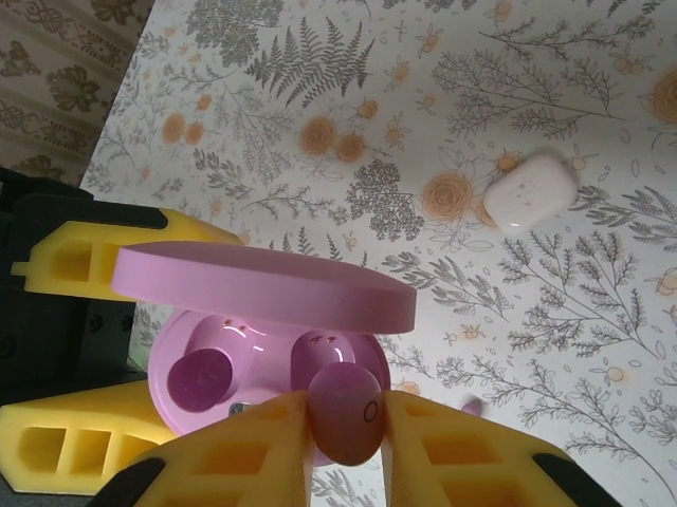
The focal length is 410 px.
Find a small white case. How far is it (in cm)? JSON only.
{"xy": [540, 189], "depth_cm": 29.0}
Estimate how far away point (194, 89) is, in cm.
50.5
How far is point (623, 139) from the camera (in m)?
0.288
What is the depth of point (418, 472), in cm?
5.9
